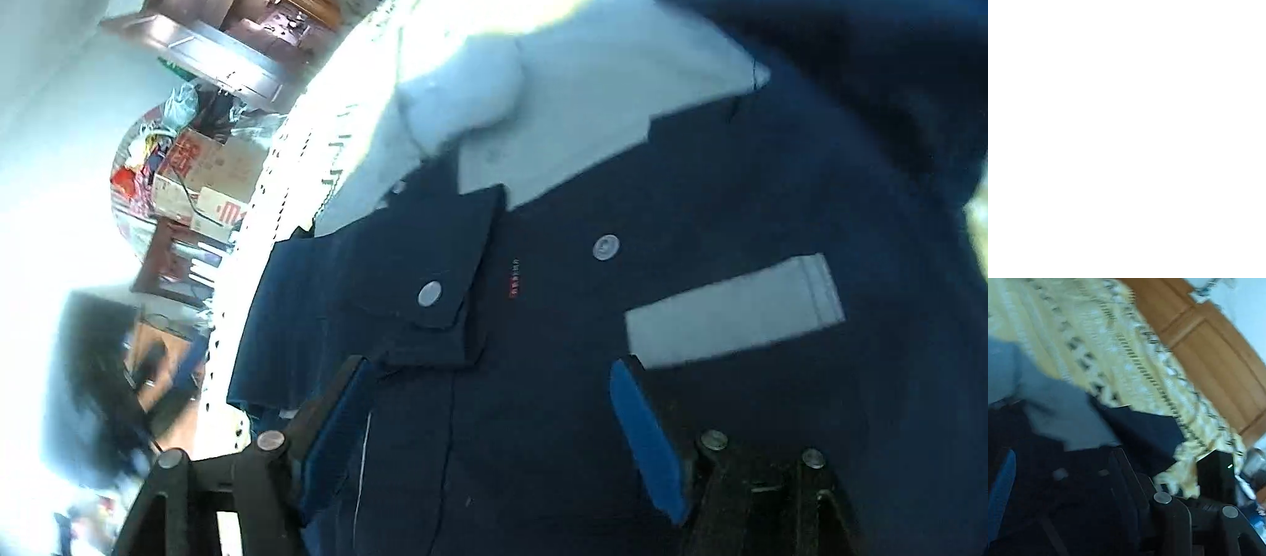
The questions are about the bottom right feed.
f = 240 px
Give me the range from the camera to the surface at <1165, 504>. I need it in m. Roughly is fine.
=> 0.08 meters.
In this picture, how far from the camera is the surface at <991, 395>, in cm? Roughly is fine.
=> 27 centimeters.
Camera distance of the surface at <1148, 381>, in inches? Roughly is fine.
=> 32 inches.
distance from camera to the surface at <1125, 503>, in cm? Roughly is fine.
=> 9 centimeters.
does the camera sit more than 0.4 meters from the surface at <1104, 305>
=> Yes.
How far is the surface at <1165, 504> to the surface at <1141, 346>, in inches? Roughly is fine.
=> 35 inches.
